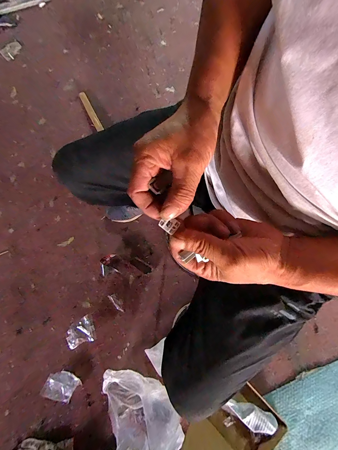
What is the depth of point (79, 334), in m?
0.819
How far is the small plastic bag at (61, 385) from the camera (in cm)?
79.5
